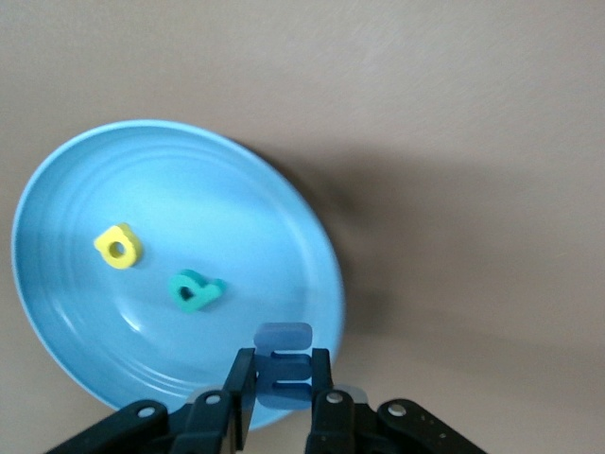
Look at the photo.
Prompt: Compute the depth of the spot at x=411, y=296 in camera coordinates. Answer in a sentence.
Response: The z-distance from the camera to the spot at x=411, y=296 is 21.6 cm.

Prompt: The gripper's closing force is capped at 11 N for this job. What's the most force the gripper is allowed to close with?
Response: The gripper may close with at most 11 N.

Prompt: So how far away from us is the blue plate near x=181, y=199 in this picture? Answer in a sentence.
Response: The camera is separated from the blue plate near x=181, y=199 by 21.3 cm.

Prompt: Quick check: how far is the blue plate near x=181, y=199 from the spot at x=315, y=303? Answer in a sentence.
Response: A straight line from the blue plate near x=181, y=199 to the spot at x=315, y=303 would be 9.9 cm long.

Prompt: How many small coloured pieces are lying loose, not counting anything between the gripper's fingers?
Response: Two pieces

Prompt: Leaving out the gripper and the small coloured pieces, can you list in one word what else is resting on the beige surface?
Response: Plate

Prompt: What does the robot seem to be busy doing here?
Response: It seems to be moving a blue letter-like piece to or from a plate.

